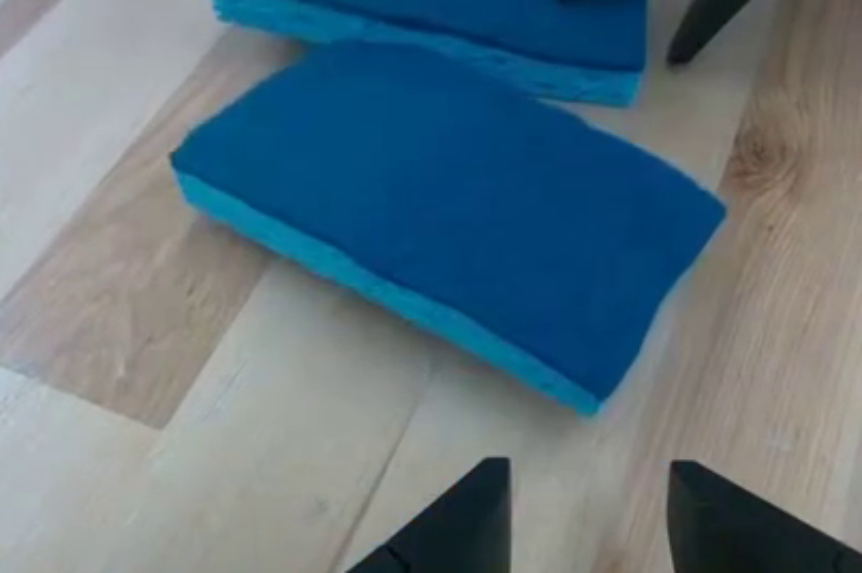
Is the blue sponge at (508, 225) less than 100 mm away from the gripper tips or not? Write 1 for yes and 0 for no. 1
